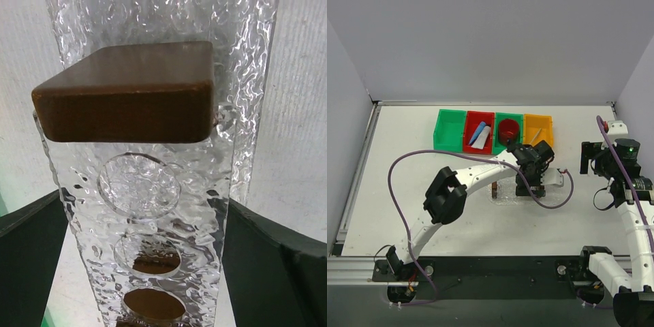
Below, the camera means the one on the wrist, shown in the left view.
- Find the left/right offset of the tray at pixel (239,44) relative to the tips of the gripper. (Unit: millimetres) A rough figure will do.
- Right: 51 mm
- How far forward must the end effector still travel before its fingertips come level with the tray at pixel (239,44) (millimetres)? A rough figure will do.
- 56 mm
